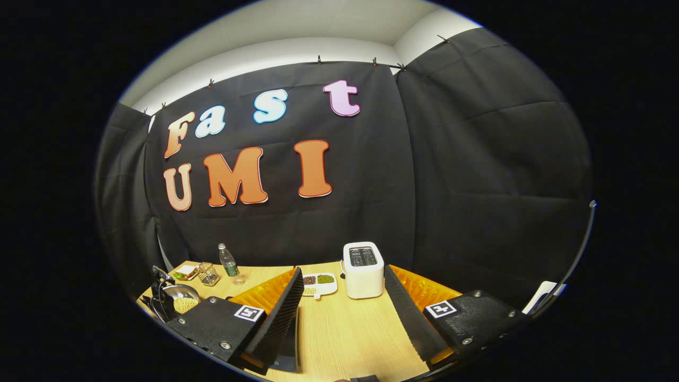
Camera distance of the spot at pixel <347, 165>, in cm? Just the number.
80.8
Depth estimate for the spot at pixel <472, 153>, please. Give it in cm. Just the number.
53.2
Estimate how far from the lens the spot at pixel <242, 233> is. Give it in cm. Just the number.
73.1
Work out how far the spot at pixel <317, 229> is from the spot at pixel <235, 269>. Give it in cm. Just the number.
44.3
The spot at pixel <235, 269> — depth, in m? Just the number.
0.535
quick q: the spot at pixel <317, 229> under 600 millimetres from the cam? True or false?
False.
